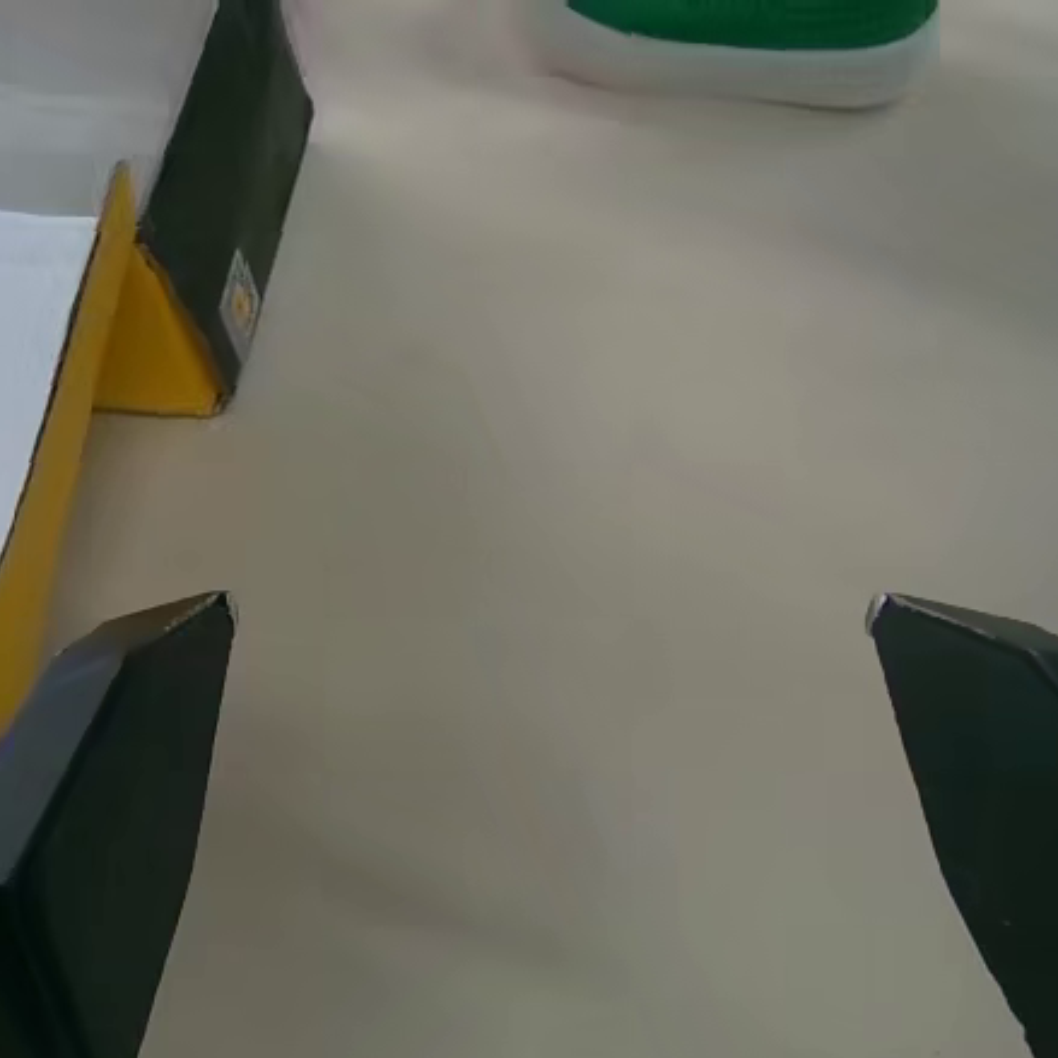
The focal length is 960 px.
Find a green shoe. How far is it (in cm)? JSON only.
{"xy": [827, 54], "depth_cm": 31.5}
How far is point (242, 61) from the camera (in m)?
0.271
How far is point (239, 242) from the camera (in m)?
0.277
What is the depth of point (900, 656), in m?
0.099
